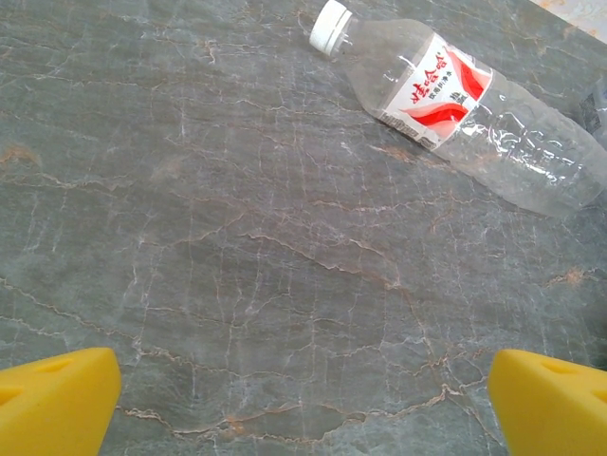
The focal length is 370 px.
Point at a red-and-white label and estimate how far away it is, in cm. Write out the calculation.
Location: (448, 85)
Edge pixels: (410, 77), (466, 115)
Size in the image = sqrt((466 - 410)^2 + (115 - 77)^2) = 68 px
Real size: about 4.5 cm
Distance = focal length * real size / size in the image = 370 * 4.5 / 68 = 24.5 cm
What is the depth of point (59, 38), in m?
0.233
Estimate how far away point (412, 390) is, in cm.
21.2
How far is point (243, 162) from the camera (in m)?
0.237
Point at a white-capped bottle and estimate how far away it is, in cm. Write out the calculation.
Location: (413, 81)
Edge pixels: (319, 18), (595, 197)
Size in the image = sqrt((595 - 319)^2 + (197 - 18)^2) = 329 px
Real size: about 22.3 cm
Distance = focal length * real size / size in the image = 370 * 22.3 / 329 = 25.1 cm
